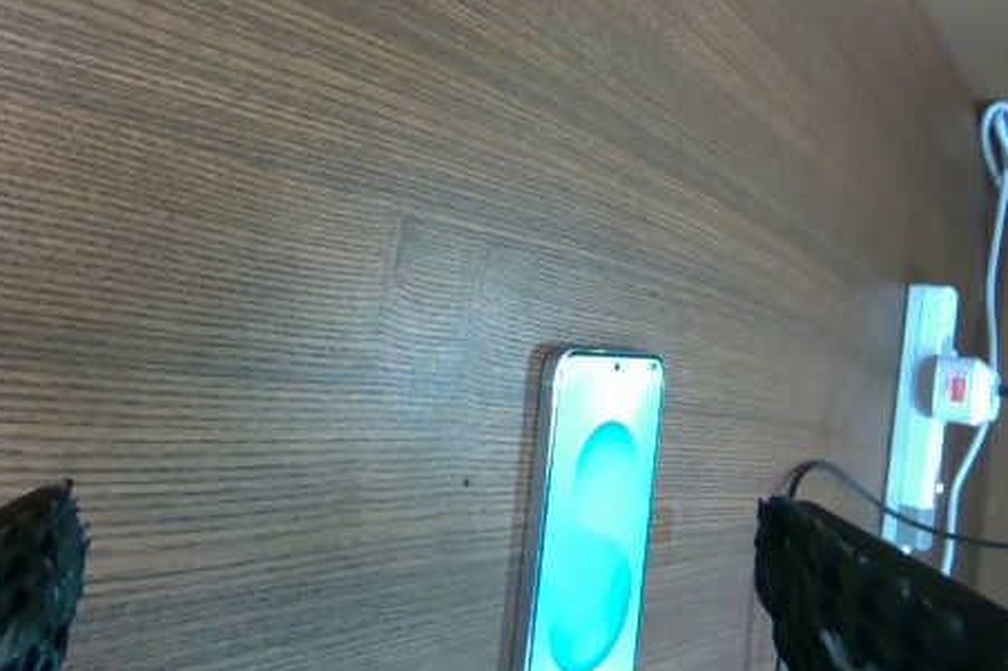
The camera sees the phone at (603, 384) at a depth of 26.5 cm.
Side to side, the width of the white plug at (964, 400) is about 4.8 cm.
The white plug at (964, 400) appears at a camera distance of 51.8 cm.
